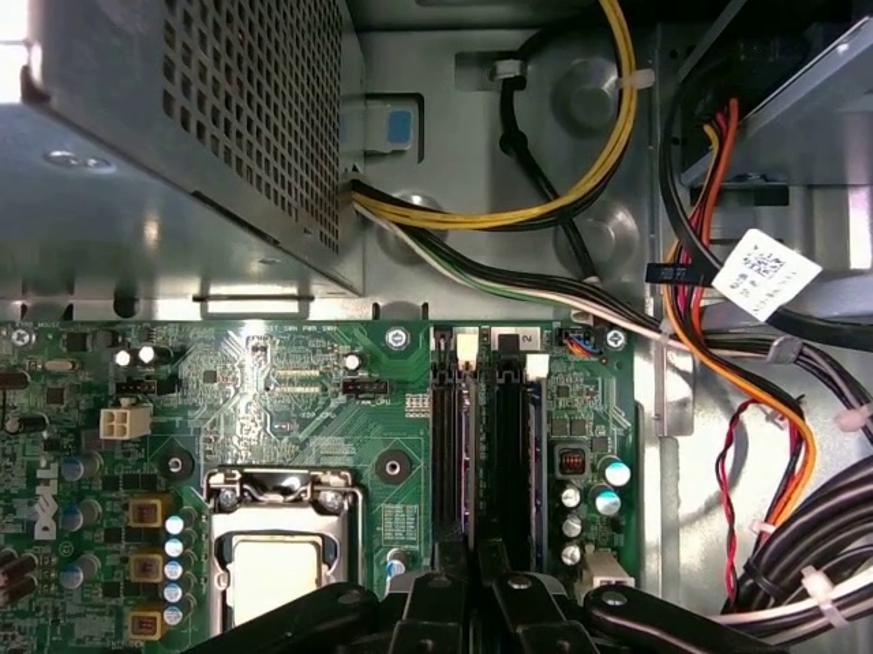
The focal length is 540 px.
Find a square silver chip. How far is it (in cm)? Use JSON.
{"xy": [280, 579], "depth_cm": 17.5}
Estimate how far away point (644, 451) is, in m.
0.18
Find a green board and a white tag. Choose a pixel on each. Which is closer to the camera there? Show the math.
Green board: pixel (274, 383), depth ≈ 18.4 cm
White tag: pixel (764, 273), depth ≈ 9.9 cm
Comparison: 9.9 < 18.4
Closer to the camera: white tag
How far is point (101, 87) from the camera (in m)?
0.05
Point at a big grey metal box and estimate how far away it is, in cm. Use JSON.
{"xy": [179, 123], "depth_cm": 6.6}
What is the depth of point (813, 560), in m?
0.12
